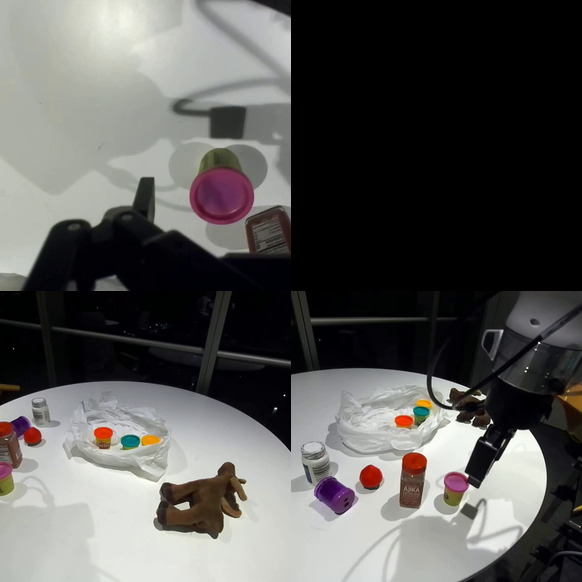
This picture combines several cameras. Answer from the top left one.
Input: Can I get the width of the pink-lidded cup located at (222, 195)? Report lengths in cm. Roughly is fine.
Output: Roughly 5 cm
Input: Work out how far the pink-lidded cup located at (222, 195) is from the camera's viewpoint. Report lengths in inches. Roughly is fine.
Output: Roughly 9 in
